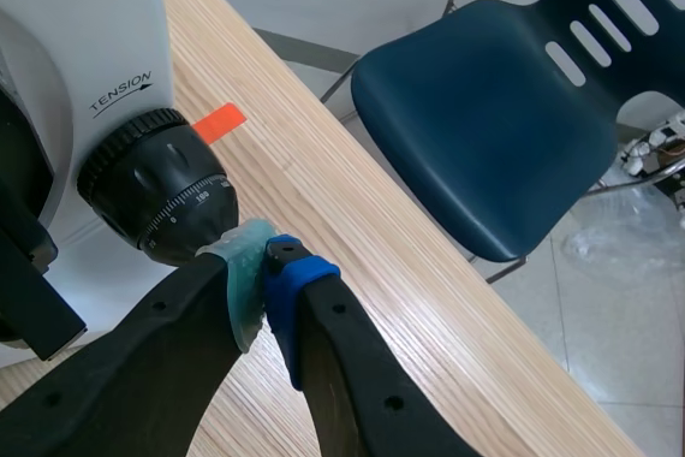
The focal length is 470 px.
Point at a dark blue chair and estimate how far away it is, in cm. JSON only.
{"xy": [481, 112], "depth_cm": 84.4}
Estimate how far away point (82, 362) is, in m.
0.072
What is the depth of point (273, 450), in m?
0.300
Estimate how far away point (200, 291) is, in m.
0.097
